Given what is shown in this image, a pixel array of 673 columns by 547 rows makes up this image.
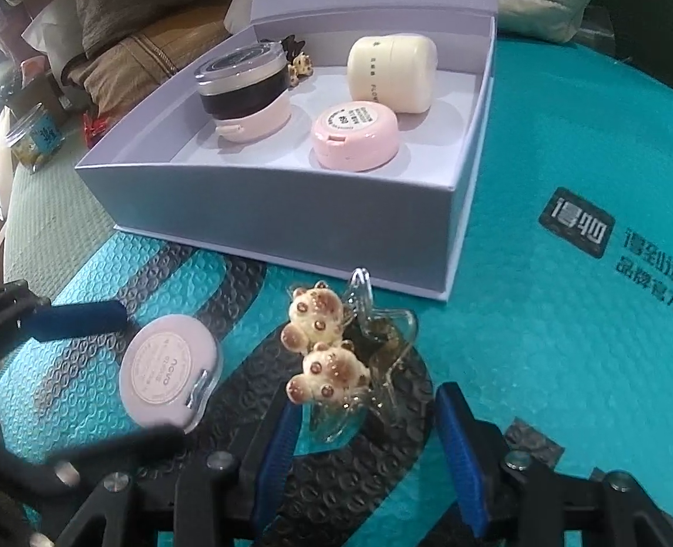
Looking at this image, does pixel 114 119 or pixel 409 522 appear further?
pixel 114 119

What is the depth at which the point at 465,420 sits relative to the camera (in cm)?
8.7

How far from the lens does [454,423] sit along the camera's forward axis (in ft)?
0.289

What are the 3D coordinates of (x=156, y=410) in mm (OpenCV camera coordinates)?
(-77, 56, 131)

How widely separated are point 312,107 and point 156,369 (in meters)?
0.205

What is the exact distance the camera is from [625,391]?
4.15 inches

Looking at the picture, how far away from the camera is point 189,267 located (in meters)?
0.185

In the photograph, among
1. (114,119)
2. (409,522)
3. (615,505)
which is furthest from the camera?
(114,119)

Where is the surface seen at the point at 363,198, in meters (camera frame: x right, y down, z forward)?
(0.008, -0.024, 0.114)

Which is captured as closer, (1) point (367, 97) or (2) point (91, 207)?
(1) point (367, 97)

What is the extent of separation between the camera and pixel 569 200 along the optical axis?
0.163m

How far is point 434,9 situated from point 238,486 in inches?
12.13

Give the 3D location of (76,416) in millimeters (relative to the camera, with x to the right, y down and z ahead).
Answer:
(-142, 73, 145)

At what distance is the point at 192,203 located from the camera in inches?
6.18

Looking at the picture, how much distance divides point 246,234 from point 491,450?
0.435ft

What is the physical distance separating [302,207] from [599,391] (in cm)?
13.6

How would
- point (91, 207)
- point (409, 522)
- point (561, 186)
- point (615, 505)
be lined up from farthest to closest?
point (91, 207), point (561, 186), point (409, 522), point (615, 505)

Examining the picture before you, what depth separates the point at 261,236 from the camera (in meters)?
0.158

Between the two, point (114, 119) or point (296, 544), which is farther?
point (114, 119)

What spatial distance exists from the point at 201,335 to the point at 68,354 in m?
0.107

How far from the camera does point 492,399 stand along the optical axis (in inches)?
4.70

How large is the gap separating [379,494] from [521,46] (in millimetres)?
402

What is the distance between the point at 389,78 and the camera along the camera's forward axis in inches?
7.39
